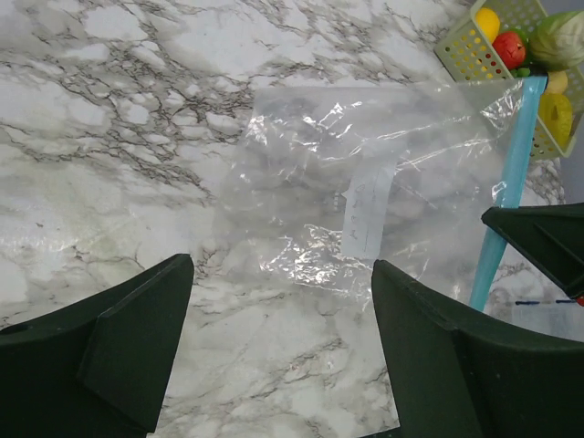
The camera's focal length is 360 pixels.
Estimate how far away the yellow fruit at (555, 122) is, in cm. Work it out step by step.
Real size ≈ 7.2 cm
Edge pixels: (555, 94), (555, 139)
Apparent size = 139 − 94 = 45 px
Depth = focal length × real size / apparent size = 360 × 7.2 / 45 = 57.6 cm
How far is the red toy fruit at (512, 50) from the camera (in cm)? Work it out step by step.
Real size ≈ 6.1 cm
Edge pixels: (501, 34), (521, 64)
Apparent size = √((521 − 501)² + (64 − 34)²) = 36 px
Depth = focal length × real size / apparent size = 360 × 6.1 / 36 = 61.0 cm
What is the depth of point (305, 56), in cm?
47.5
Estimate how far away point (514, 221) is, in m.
0.285
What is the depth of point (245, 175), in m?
0.409
